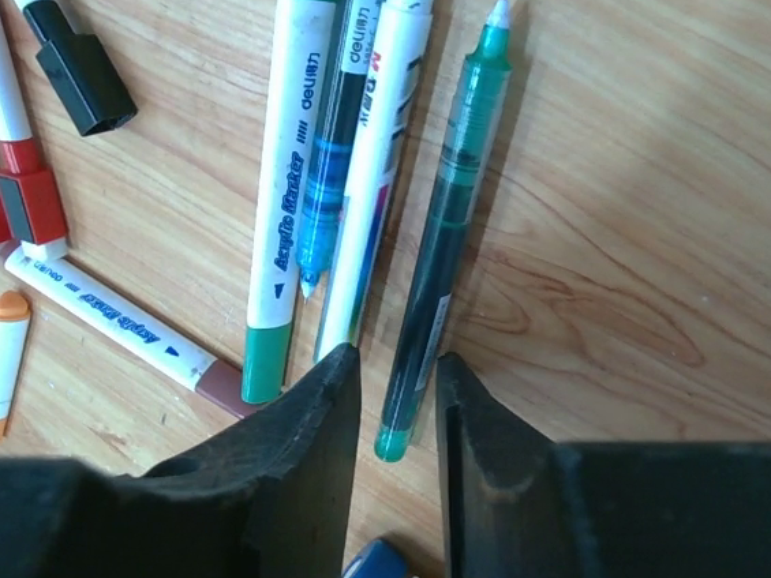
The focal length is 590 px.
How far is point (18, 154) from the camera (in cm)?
18.0
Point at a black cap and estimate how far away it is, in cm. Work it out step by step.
Position in the image: (74, 60)
Opposite edges: (49, 79), (102, 48)
Size in pixels = sqrt((102 - 49)**2 + (79 - 48)**2) = 61 px
Physical size ~ 1.6 cm
Distance from the camera = focal length * physical size / size in pixels = 590 * 1.6 / 61 = 15.5 cm
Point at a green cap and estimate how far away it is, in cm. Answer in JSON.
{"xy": [266, 341], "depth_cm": 16.5}
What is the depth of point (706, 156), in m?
0.10
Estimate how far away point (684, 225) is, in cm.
11.1
